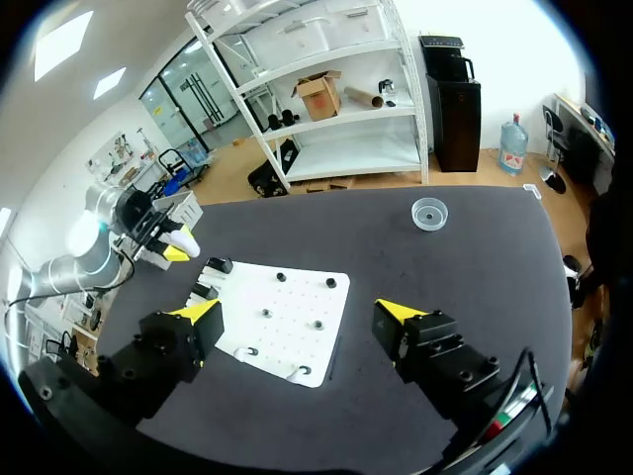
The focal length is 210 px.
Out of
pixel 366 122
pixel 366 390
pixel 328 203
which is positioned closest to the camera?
pixel 366 390

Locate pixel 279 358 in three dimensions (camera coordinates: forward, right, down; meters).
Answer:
(0.235, -0.033, 0.166)

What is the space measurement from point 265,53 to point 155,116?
4.088 metres

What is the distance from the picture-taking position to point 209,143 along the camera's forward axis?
3914 millimetres

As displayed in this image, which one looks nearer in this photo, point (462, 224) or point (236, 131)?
point (462, 224)

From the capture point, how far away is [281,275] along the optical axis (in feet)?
1.022

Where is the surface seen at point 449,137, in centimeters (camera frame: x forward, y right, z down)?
(108.0, 100.0, -64.9)

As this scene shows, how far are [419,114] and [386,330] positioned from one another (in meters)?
1.306

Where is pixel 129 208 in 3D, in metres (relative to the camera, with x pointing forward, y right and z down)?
(0.259, -0.295, -0.038)

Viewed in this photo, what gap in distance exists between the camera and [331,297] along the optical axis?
0.270m

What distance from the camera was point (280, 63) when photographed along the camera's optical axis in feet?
3.896

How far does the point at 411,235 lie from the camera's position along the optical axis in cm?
28.9

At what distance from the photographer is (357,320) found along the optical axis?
0.241 metres

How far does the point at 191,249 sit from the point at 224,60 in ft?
12.051

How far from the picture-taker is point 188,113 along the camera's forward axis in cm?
333.6

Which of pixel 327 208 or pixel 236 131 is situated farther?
pixel 236 131

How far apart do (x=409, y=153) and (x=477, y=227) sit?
4.463 feet

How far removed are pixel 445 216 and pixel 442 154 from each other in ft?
4.453

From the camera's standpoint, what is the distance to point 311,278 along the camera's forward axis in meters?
0.301

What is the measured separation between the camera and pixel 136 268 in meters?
0.557

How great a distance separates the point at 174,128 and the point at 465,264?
17.109ft

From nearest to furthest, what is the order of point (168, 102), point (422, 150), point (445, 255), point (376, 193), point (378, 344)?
point (378, 344), point (445, 255), point (376, 193), point (422, 150), point (168, 102)
